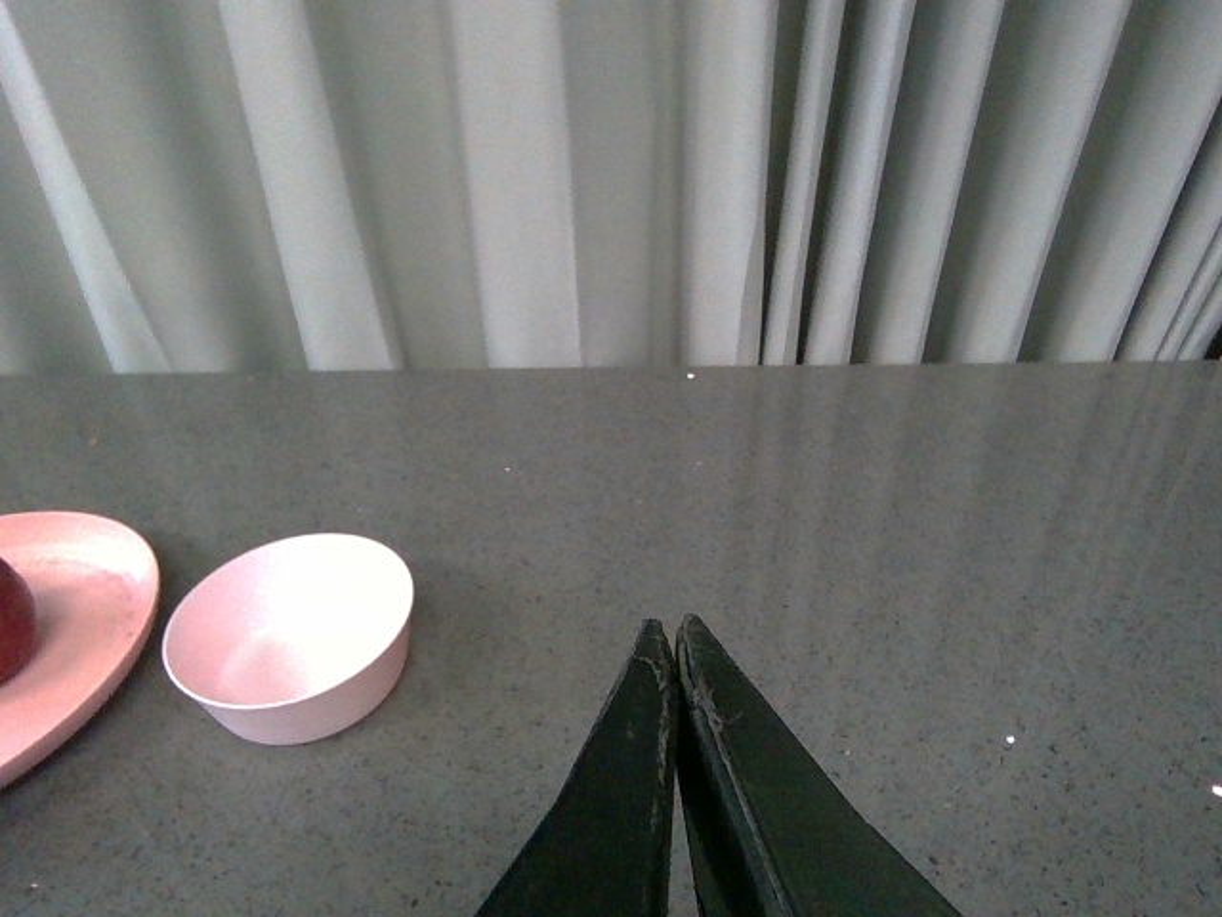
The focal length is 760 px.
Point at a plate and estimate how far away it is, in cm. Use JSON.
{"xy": [86, 568], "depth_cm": 46.3}
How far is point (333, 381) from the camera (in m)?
0.709
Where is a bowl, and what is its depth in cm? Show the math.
Position in the image: (287, 644)
Endpoints: (215, 718), (386, 546)
Apparent size = √((386 - 215)² + (718 - 546)²) = 243 px
Real size ≈ 12.0 cm
Distance from the camera = focal length · real size / apparent size = 760 · 12.0 / 243 = 37.5 cm
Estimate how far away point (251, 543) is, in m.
0.497
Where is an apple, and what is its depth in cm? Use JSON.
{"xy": [14, 593], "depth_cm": 39.7}
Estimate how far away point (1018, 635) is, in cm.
42.7
